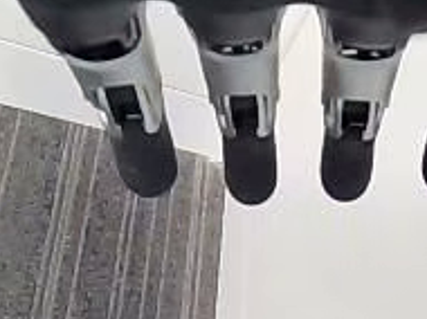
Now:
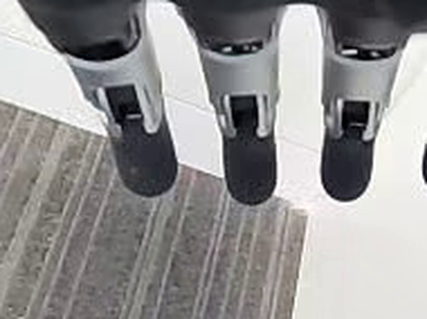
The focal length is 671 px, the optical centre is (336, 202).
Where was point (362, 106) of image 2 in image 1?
on the gripper
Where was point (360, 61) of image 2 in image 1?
on the gripper
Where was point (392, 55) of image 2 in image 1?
on the gripper
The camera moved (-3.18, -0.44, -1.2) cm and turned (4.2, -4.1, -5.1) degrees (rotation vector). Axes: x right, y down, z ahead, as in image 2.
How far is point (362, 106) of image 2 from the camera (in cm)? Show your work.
Match in image 1: it moves with the camera, so can't triangulate
Depth ≈ 15.3 cm
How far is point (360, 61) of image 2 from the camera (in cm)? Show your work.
Match in image 1: it moves with the camera, so can't triangulate
Depth ≈ 13.8 cm
